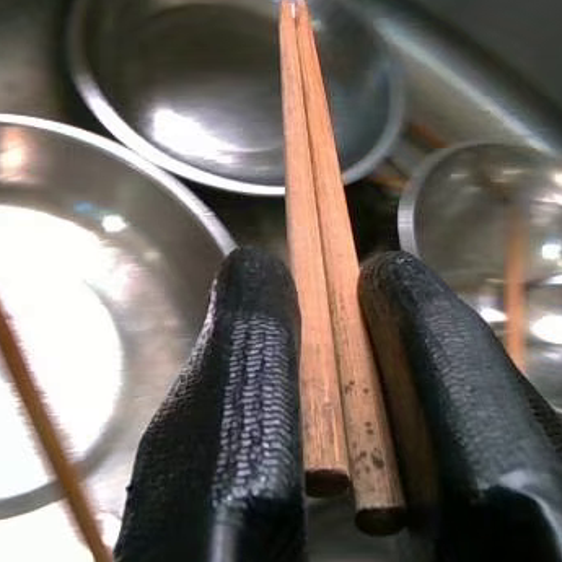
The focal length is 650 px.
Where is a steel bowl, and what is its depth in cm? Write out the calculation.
Location: (173, 48)
Opposite edges: (67, 33), (402, 100)
Span in the image = √((402 − 67)² + (100 − 33)²) = 342 px
True span ≈ 19.1 cm
Depth = focal length × true span ÷ span in the image = 650 × 19.1 ÷ 342 = 36.3 cm
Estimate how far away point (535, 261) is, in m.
0.346
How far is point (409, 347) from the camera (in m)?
0.075
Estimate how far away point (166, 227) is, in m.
0.284
